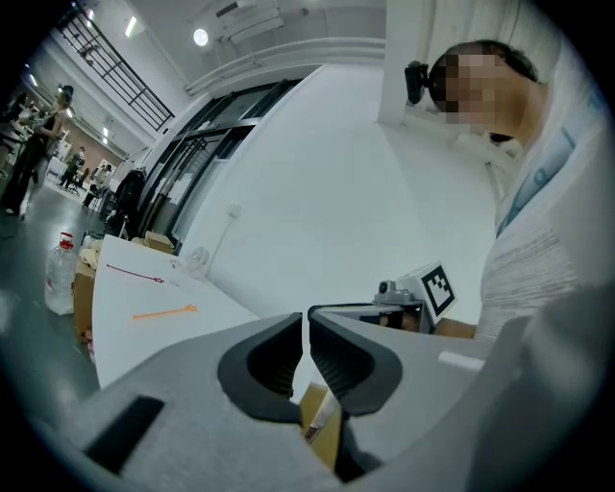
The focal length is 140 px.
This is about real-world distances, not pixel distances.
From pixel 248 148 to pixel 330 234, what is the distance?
3.683ft

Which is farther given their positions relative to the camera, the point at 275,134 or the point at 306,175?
the point at 275,134

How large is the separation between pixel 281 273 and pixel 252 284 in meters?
0.19

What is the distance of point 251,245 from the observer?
2.861 feet

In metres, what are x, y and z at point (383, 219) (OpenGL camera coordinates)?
(0.437, 0.132, -0.764)

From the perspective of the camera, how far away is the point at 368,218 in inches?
30.80

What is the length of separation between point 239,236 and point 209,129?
2.69 metres

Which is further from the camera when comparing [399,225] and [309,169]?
[309,169]

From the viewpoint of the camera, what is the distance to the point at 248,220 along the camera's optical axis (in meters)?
0.93

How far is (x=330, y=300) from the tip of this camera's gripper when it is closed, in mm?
653

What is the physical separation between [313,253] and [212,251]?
71.6cm

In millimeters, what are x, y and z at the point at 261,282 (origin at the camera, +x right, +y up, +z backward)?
(-260, -226, -797)

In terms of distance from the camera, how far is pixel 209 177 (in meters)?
1.75

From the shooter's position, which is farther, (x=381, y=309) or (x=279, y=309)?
(x=279, y=309)

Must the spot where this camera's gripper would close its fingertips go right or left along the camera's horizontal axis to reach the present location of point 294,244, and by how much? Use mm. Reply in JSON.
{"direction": "left", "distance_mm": 80}

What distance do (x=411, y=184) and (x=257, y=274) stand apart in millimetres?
1128

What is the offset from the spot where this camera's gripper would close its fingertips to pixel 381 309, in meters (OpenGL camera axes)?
(0.076, -0.022, -0.034)

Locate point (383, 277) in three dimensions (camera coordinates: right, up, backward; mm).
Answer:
(396, -178, -687)

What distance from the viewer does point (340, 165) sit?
2.988 feet

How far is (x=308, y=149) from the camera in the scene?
1003mm

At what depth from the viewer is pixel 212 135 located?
199.5 cm

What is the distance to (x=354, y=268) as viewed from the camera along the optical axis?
0.73m

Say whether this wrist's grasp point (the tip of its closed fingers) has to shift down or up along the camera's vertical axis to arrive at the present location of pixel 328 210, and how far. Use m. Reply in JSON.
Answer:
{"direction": "up", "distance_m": 0.242}

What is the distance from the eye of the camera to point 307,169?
948 mm

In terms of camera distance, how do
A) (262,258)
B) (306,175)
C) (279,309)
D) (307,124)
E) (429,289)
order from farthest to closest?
(307,124), (306,175), (262,258), (279,309), (429,289)

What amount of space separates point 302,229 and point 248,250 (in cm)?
36.2

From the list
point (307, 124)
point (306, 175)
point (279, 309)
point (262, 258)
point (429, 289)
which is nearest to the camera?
point (429, 289)
